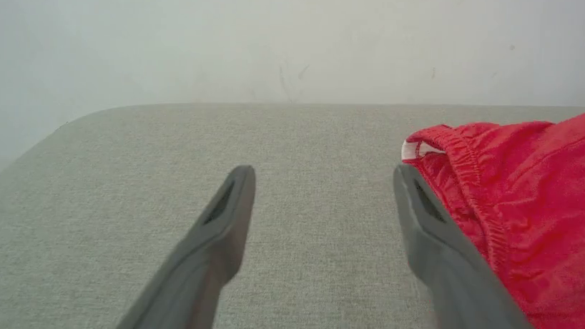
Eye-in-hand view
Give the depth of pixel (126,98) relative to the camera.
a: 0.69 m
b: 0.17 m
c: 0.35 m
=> a
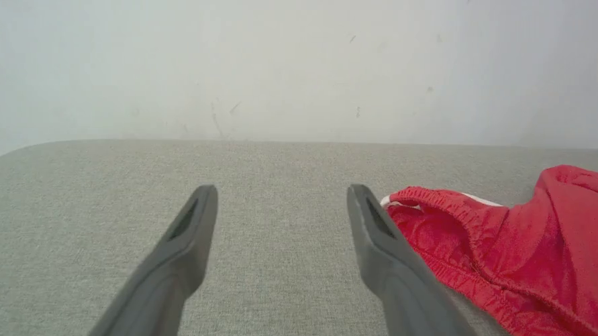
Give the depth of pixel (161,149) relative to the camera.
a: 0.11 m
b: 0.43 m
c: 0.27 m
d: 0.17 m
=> b
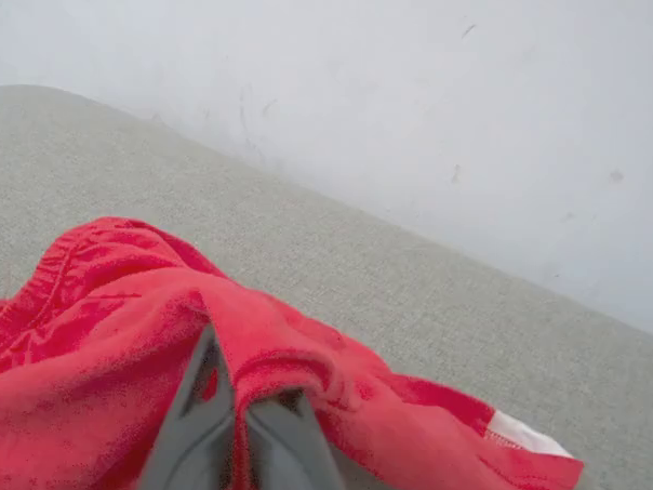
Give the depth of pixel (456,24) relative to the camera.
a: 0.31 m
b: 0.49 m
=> b
